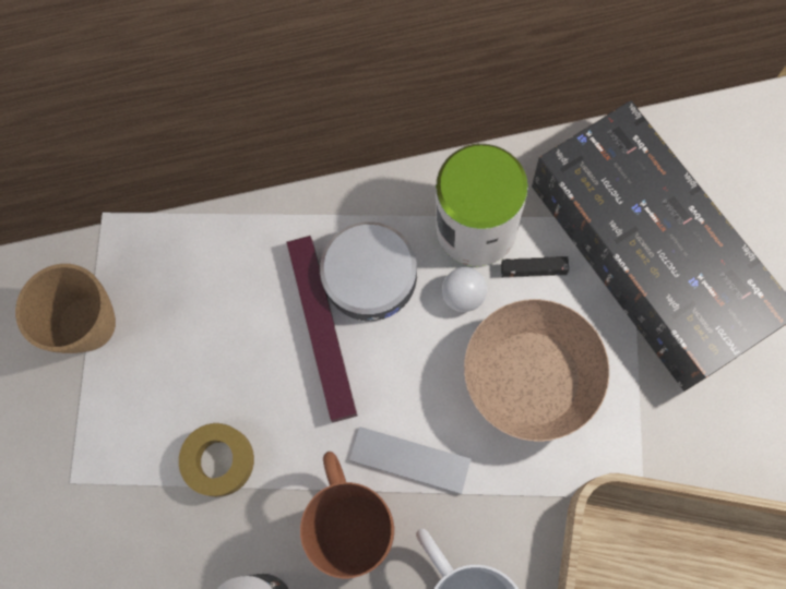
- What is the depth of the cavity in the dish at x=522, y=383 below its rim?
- Roughly 4.5 centimeters
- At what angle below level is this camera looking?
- Roughly 74°
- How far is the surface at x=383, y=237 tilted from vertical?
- Roughly 90°
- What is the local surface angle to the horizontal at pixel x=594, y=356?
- Roughly 69°
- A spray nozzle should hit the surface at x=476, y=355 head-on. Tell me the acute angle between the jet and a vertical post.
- Roughly 67°
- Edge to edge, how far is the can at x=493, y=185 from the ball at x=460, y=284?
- Roughly 0.8 centimeters
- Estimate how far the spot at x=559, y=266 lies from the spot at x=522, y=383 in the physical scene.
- Roughly 10.9 centimeters
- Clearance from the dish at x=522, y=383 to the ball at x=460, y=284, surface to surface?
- Roughly 2.3 centimeters
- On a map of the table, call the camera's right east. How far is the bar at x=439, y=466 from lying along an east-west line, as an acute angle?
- Roughly 17°
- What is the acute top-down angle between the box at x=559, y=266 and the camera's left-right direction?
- Roughly 2°
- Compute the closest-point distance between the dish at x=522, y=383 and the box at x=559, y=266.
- Roughly 4.2 centimeters
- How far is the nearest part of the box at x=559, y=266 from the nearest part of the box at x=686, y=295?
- Roughly 1.6 centimeters
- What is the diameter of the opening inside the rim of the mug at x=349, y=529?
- Roughly 6.8 centimeters
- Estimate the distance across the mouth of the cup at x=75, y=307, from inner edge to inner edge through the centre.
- Roughly 7.0 centimeters
